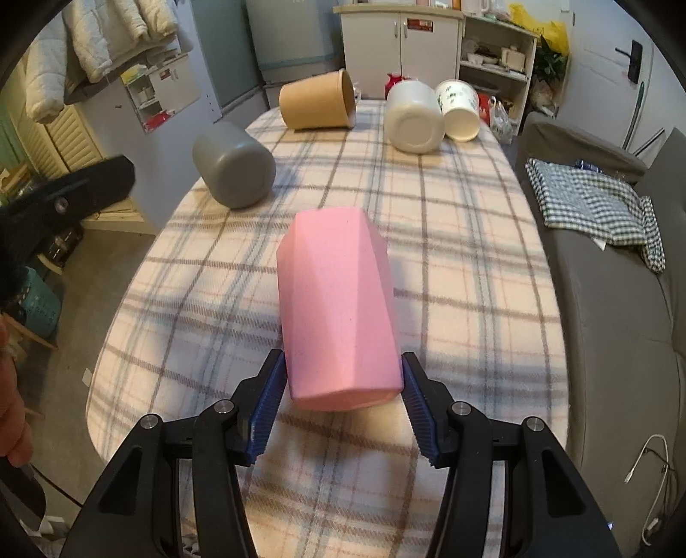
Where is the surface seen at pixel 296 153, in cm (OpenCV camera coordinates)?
(-5.7, -16.7, 29.6)

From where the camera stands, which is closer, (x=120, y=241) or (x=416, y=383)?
(x=416, y=383)

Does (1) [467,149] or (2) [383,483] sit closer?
(2) [383,483]

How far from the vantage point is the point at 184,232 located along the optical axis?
0.786 feet

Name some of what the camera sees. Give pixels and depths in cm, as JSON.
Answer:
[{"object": "pink faceted cup", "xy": [337, 317], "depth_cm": 10.8}, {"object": "plaid tablecloth", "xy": [450, 239], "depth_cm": 20.3}]

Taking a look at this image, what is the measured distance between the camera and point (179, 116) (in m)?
0.87

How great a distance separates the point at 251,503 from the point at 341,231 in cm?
16.9

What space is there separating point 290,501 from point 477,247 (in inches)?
8.93

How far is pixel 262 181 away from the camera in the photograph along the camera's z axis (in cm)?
23.2

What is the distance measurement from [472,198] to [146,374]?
33.2cm

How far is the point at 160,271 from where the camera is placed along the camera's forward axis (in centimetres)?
21.5

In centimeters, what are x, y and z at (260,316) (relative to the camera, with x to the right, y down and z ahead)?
(-5.9, 2.0, 18.1)

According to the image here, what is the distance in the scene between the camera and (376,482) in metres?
0.12

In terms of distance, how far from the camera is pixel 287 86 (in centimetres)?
28.0

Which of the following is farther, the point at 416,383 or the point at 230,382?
the point at 230,382

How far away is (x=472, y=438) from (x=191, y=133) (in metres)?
1.46

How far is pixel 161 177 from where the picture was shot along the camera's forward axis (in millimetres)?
913

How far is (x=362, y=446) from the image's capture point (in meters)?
0.13
